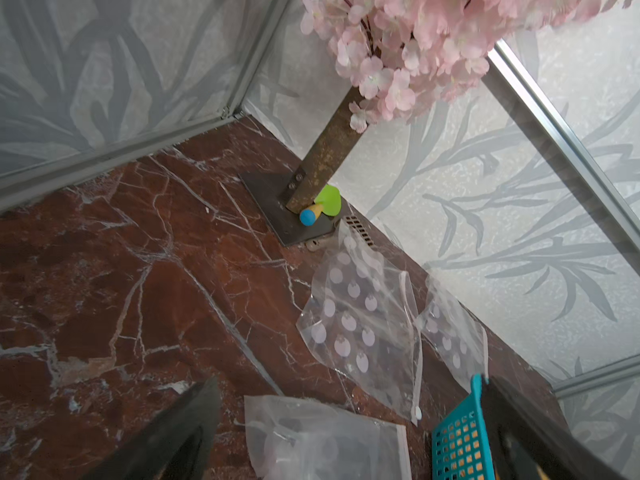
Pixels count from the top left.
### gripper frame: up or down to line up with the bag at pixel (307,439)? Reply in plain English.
For pointing at the bag at pixel (307,439), the required vertical shift in the tool frame is down.

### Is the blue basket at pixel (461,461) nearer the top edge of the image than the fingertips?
No.

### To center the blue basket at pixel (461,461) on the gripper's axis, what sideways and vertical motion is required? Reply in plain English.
To line the gripper up with the blue basket at pixel (461,461) in its own frame, it should move 0.135 m to the right and 0.280 m down.

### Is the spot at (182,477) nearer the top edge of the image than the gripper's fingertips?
No.

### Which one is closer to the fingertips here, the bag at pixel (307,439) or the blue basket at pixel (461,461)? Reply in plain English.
Of the bag at pixel (307,439) and the blue basket, the fingers are closer to the bag.

